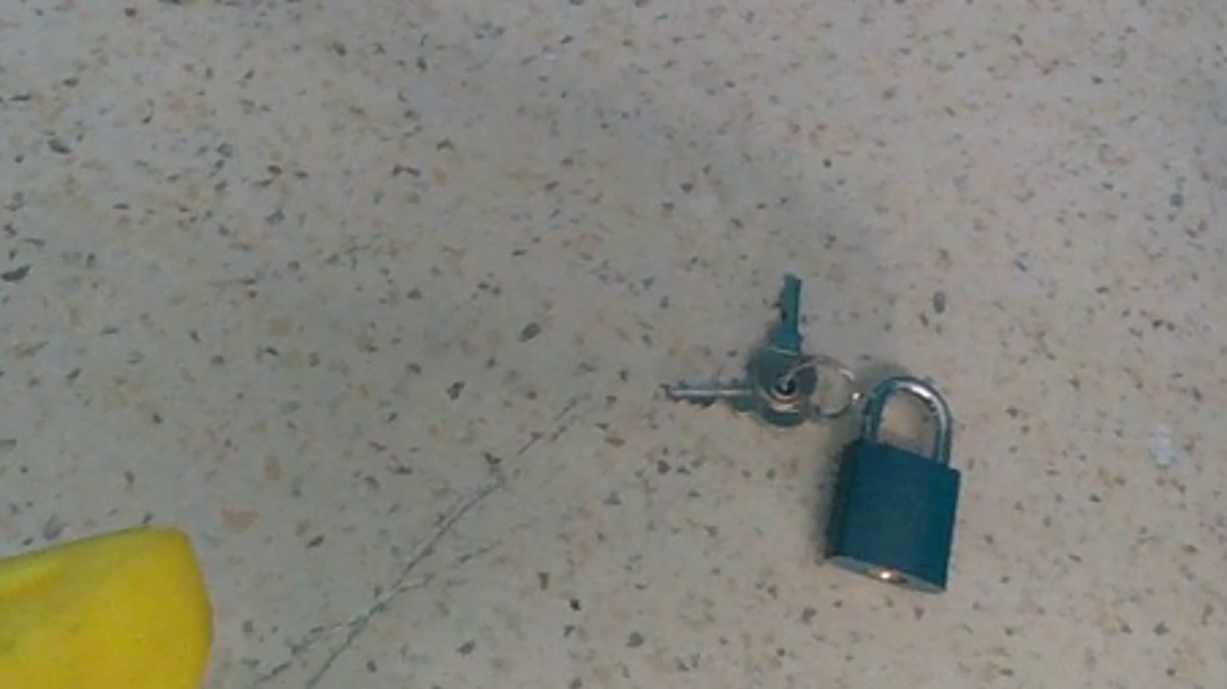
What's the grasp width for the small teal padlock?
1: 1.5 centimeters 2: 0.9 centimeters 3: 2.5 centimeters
3: 2.5 centimeters
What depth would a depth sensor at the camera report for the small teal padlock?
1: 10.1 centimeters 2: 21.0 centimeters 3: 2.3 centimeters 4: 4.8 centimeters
2: 21.0 centimeters
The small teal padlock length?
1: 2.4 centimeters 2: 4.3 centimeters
2: 4.3 centimeters
